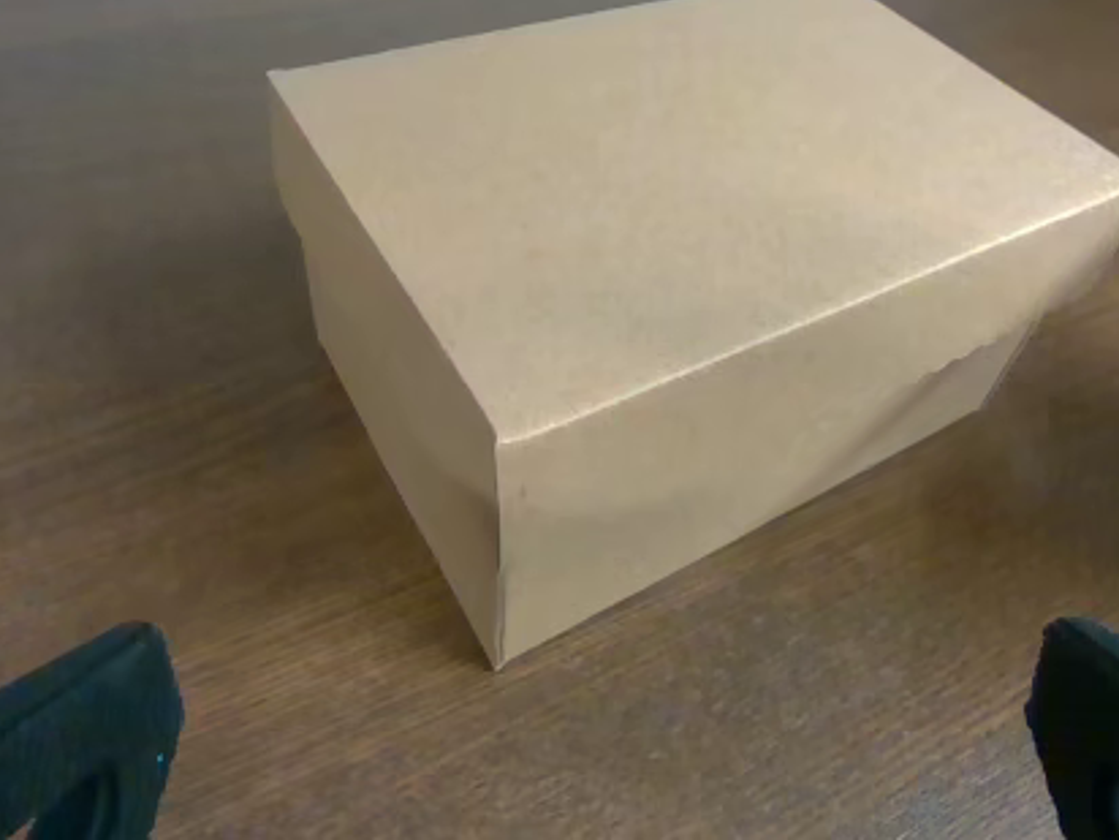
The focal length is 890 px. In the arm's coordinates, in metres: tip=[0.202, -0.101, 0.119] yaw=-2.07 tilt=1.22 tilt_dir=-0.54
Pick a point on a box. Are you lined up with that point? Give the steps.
Box: pixel (702, 229)
Where the gripper would land if lowered vertically: below the image
Gap right in the image ≈ 0.024 m
Gap up in the image ≈ 0.115 m
Image right, in the arm's axes = (cos(yaw), sin(yaw)) = (cos(-2.07), sin(-2.07)) = (-0.479, -0.878)
Image up, in the arm's axes = (-sin(yaw), cos(yaw)) = (0.878, -0.479)
Move = gap right · image right + gap up · image up = 0.024 · (-0.479, -0.878) + 0.115 · (0.878, -0.479) = (0.089, -0.076) m
New position = tip + move = (0.202, -0.101) + (0.089, -0.076) = (0.291, -0.177) m
Distance to move = √(0.089² + (-0.076)²) = 0.117 m
Lined up (within 0.02 m)? 0.117 ≥ 0.02, so no
